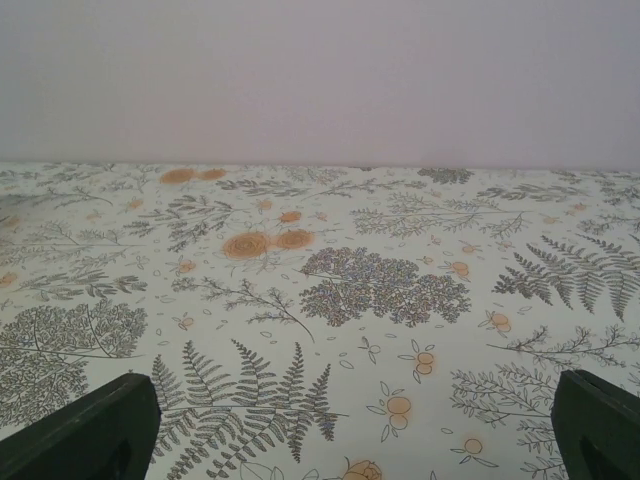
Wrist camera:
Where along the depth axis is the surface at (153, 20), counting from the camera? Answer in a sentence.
In camera coordinates, the surface at (153, 20) has a depth of 447 millimetres.
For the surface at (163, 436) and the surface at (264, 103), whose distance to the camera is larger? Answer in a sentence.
For the surface at (163, 436) versus the surface at (264, 103), the deeper object is the surface at (264, 103).
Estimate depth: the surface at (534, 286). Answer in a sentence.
In camera coordinates, the surface at (534, 286) has a depth of 298 millimetres.
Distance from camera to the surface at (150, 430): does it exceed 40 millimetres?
Yes.
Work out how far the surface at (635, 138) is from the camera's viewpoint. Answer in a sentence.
The estimated depth of the surface at (635, 138) from the camera is 409 millimetres.
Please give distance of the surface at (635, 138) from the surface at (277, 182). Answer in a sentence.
The estimated distance from the surface at (277, 182) to the surface at (635, 138) is 370 millimetres.
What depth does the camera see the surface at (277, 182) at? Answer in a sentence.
The z-distance from the camera to the surface at (277, 182) is 468 millimetres.
